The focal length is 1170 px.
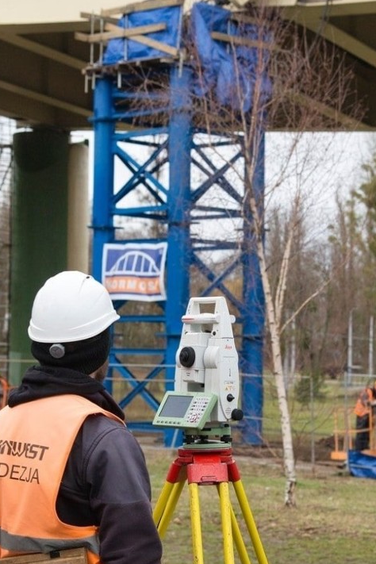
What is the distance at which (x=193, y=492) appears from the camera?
4143 millimetres

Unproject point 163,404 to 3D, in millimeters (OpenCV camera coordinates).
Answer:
(-90, 457, 4365)

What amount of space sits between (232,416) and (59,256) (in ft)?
114

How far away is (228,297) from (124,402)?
3.13 m

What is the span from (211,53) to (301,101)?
341 centimetres

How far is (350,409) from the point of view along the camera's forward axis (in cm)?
3387

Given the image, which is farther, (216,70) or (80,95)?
(80,95)

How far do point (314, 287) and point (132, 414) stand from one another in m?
6.29

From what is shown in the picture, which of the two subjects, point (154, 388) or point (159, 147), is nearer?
point (159, 147)

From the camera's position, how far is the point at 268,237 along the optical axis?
23412 mm

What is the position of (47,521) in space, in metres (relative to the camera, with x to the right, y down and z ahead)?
(-0.39, 0.66, 3.24)

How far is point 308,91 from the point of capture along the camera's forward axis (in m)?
18.7

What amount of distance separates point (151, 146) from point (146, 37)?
2.49m

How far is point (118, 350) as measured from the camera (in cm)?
2279

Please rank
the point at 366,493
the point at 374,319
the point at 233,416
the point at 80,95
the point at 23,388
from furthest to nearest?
the point at 374,319, the point at 80,95, the point at 366,493, the point at 233,416, the point at 23,388

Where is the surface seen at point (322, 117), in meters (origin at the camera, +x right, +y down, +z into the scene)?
(2.21, -2.71, 19.28)

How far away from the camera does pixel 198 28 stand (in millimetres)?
20688

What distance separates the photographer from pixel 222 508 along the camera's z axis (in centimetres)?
407

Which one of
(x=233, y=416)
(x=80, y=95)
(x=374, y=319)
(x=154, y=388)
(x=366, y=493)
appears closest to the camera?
(x=233, y=416)

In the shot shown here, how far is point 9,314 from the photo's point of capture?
39349 millimetres

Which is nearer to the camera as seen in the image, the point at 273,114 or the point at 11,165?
the point at 273,114

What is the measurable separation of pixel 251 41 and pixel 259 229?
4702 mm

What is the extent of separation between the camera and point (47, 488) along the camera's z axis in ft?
10.6
